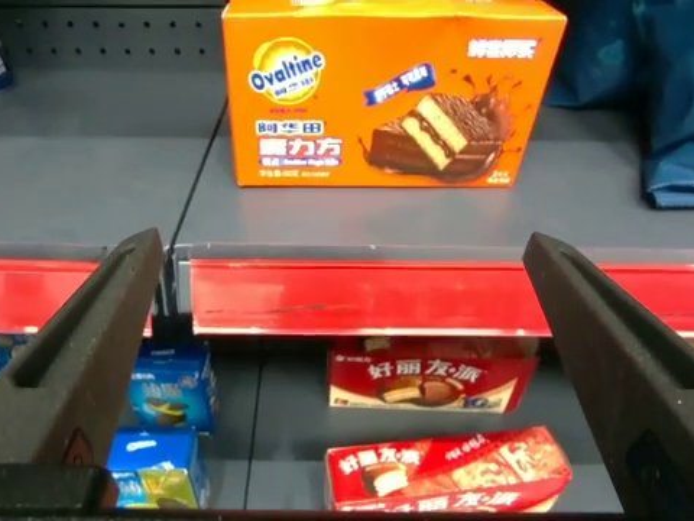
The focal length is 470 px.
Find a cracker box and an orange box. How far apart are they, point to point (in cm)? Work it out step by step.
Cracker box: pixel (493, 471), depth ≈ 48.3 cm
Orange box: pixel (388, 89), depth ≈ 26.9 cm
Offset in the image plane ≈ 34.5 cm
Depth offset = 48.3 - 26.9 = 21.4 cm
Distance = √(offset in the image plane² + depth offset²) = √(34.5² + 21.4²) = 40.6 cm
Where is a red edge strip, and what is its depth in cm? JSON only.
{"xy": [259, 297], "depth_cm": 26.3}
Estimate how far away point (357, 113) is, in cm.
27.7
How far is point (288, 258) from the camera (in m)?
0.265
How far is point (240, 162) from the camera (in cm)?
29.2
